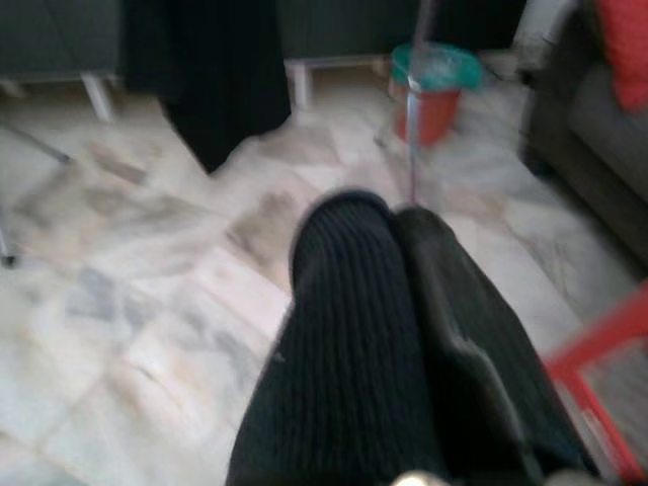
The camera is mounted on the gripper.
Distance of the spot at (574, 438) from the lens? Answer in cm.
6.6
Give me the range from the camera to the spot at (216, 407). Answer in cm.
80.3
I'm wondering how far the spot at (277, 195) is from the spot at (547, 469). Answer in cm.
117.2
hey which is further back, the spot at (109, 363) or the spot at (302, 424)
spot at (109, 363)
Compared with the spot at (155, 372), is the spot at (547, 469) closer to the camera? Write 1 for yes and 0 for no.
1
